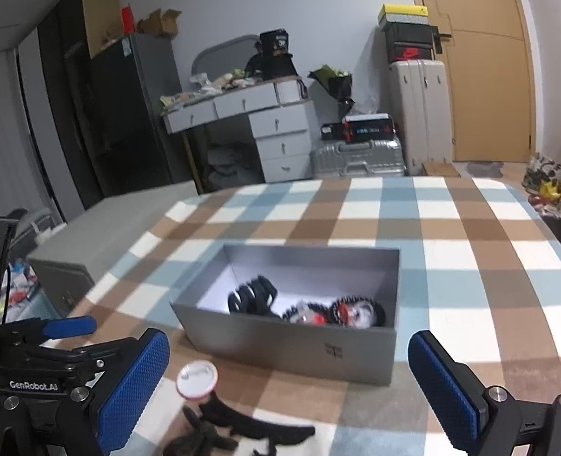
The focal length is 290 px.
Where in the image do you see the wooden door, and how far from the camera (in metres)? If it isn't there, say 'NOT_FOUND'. 483,43, 1.35m
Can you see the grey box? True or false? true
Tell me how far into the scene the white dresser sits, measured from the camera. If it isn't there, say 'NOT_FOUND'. about 1.66m
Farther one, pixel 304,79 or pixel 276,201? pixel 304,79
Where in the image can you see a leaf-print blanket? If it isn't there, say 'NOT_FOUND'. NOT_FOUND
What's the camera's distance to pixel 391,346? about 0.16m
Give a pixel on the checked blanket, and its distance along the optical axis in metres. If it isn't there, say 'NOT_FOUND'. 492,299, 0.22m
